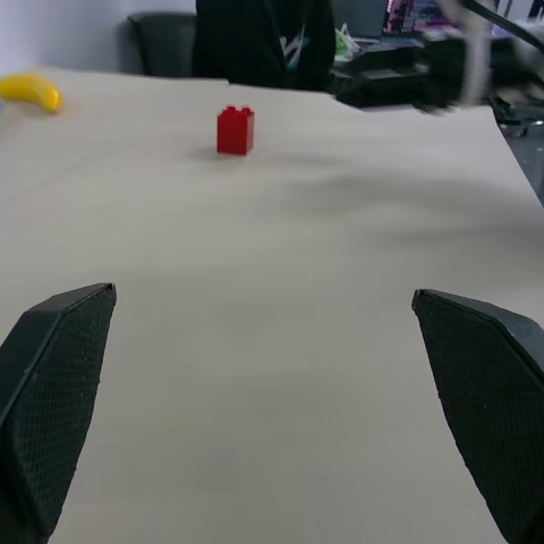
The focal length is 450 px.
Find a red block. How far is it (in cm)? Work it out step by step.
Position in the image: (236, 124)
Edge pixels: (235, 108), (235, 154)
Span in the image = 154 - 108 = 46 px
Actual span: about 4.7 cm
Depth = focal length * actual span / span in the image = 450 * 4.7 / 46 = 46.0 cm
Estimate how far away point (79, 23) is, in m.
0.862
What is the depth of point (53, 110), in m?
0.560
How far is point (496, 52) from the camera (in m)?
0.335
